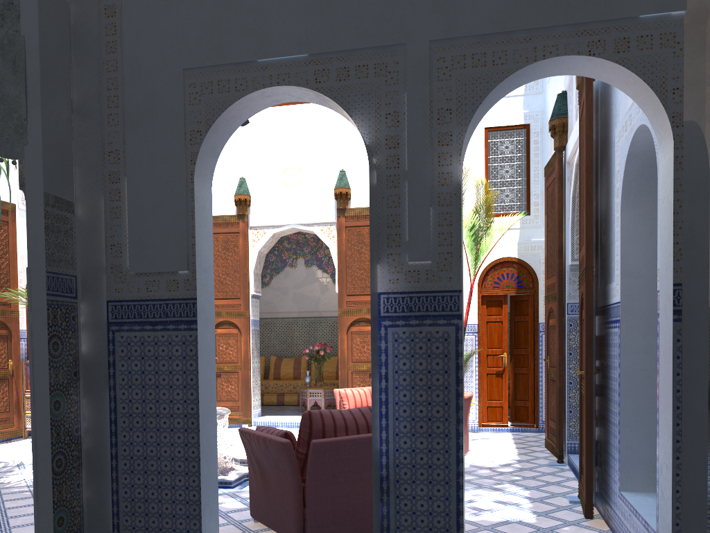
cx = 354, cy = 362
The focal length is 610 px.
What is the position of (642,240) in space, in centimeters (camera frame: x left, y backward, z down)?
(-138, -293, -59)

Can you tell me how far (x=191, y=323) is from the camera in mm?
2398

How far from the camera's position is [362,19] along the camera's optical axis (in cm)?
221

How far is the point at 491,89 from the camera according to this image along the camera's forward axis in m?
2.13

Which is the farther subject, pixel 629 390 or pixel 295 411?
pixel 295 411

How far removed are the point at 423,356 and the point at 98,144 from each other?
1576 millimetres

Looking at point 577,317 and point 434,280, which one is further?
point 577,317

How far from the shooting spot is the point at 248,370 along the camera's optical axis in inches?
284

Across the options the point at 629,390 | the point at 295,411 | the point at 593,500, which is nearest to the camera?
the point at 629,390

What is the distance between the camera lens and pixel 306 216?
277 inches

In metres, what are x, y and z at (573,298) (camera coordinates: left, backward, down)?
(-1.72, -4.80, -0.50)

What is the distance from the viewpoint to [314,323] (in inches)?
373

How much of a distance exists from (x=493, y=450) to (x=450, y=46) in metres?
4.03

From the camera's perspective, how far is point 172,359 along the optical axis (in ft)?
7.94

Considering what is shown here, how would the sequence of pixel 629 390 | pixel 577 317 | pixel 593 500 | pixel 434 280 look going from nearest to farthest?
pixel 434 280, pixel 629 390, pixel 593 500, pixel 577 317

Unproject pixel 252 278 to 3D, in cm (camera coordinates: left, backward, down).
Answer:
(121, -721, -100)

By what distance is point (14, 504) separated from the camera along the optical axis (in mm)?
3883

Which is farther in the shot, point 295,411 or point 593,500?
point 295,411

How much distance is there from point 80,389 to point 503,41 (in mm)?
2099

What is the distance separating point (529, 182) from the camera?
6529 millimetres

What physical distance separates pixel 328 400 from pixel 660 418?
19.9 ft

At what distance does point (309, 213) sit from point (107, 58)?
4.65 m

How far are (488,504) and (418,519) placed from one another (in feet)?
5.47
